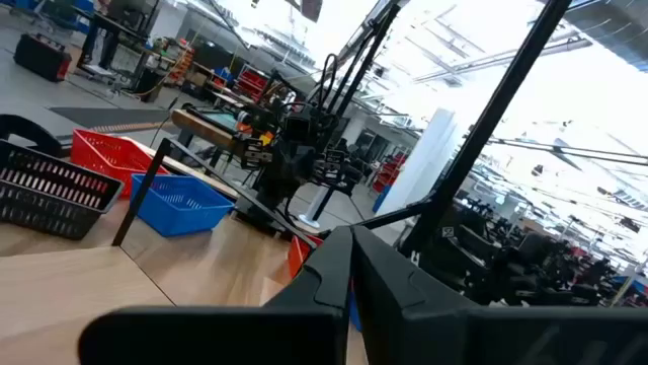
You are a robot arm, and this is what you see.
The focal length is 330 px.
Estimate the distance from the camera to the surface at column 207, row 40.
(A) 4.90 meters
(B) 8.34 meters
(C) 14.21 meters
(D) 24.20 meters
A
Estimate how far the surface at column 233, row 120 lies from the surface at column 99, row 178 in the physical scene.
(A) 1.14 meters
(B) 1.73 meters
(C) 2.65 meters
(D) 0.74 meters
B
Roughly how much farther back than the surface at column 99, row 178 is the surface at column 452, row 183?
(A) 0.30 meters
(B) 0.19 meters
(C) 0.48 meters
A
Give an estimate of the distance between the surface at column 420, row 282 and the surface at column 207, row 40.
(A) 9.41 meters
(B) 5.61 meters
B
Quick one: depth of the surface at column 233, row 120?
(A) 10.67 meters
(B) 3.65 meters
(C) 6.24 meters
(D) 2.14 meters
D
how far away is the surface at column 420, row 282 from the camera in this shot
(A) 0.10 meters
(B) 0.07 meters
B
Looking at this photo, what's the depth of the surface at column 380, row 110?
(A) 9.00 meters
(B) 4.93 meters
B
how far is the surface at column 380, row 110 from the surface at column 625, row 59 in real life
(A) 2.85 meters
(B) 4.49 meters
A
